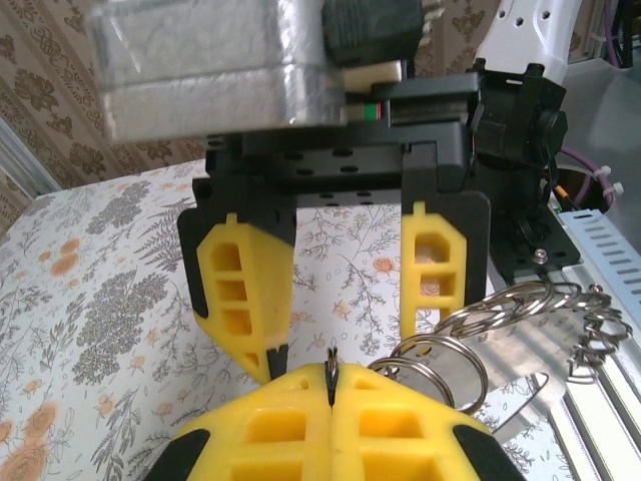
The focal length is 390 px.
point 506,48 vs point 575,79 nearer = point 506,48
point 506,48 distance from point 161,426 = 42.6 cm
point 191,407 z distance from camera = 34.0 cm
